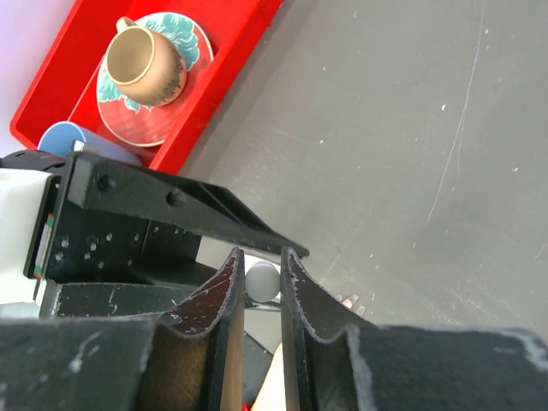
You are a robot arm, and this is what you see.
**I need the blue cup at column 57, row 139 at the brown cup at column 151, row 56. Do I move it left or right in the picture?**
Right.

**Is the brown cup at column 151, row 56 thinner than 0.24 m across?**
Yes.

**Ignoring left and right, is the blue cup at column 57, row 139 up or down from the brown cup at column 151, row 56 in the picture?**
Down.

